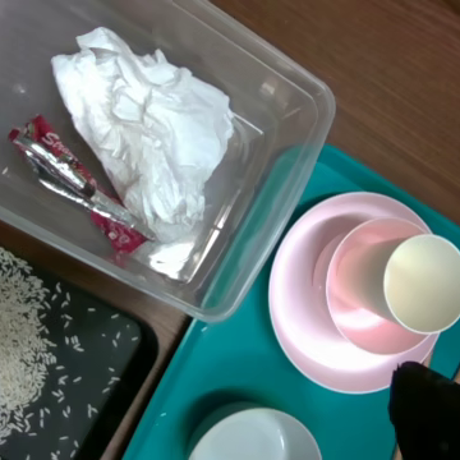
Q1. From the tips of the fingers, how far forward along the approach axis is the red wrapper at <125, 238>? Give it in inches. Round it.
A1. approximately 9 inches

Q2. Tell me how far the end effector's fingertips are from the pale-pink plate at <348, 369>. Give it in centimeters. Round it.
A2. approximately 35 centimeters

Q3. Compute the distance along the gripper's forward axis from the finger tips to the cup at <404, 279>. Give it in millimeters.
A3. approximately 207 millimeters

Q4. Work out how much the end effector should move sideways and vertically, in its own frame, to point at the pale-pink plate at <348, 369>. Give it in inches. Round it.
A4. right: 6 inches, then down: 9 inches

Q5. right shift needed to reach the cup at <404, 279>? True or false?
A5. true

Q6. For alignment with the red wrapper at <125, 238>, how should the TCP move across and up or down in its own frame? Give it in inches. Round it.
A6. left: 2 inches, then down: 3 inches

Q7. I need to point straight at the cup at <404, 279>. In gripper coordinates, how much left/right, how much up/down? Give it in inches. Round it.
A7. right: 7 inches, then down: 4 inches

